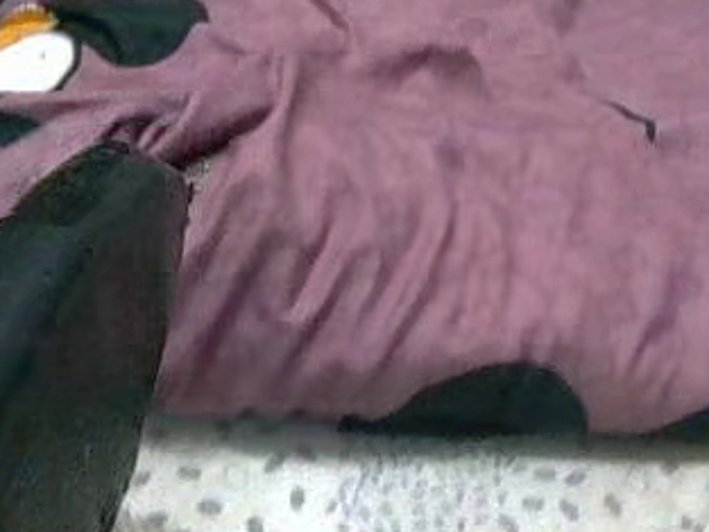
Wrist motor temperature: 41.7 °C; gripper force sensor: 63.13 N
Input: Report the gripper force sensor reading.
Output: The gripper force sensor reads 63.13 N.
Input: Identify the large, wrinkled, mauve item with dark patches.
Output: It is a piece of fabric, possibly a blanket or a garment.
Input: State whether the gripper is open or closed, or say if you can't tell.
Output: Can't tell from this view
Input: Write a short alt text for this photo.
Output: Wrinkled mauve fabric on a speckled pale surface
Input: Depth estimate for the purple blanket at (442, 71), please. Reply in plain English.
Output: About 43.2 cm from the camera.
